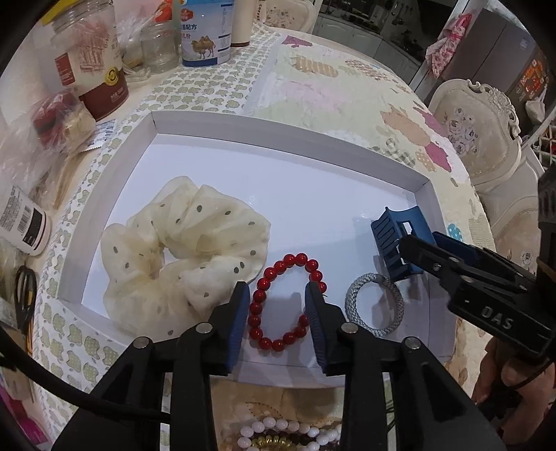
Query: Does the spot at [302, 124] sit beyond the 11 cm mark from the camera?
Result: Yes.
Query: The spot at [390, 219]: less than 40 cm from camera?
Result: Yes.
Query: Say the depth of the spot at [267, 238]. A rough figure will do.
Result: Around 16 cm.
Query: Estimate the real-world distance between the spot at [140, 266] and the spot at [390, 219]. A rough figure will do.
Result: Somewhere around 20 cm.
Query: What's the camera's distance to the spot at [220, 142]? A rough figure will do.
Result: 21 cm or so.
